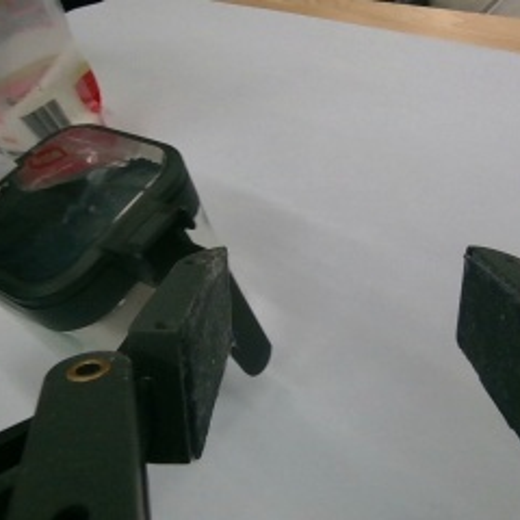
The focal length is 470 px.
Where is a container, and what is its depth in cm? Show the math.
Position in the image: (61, 232)
Edge pixels: (6, 304), (173, 150)
Apparent size = sqrt((173 - 6)^2 + (304 - 150)^2) = 227 px
True size: about 7.4 cm
Depth = focal length * true size / apparent size = 470 * 7.4 / 227 = 15.3 cm
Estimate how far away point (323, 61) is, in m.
0.371
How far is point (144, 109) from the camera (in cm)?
37.1
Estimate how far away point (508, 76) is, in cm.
31.5
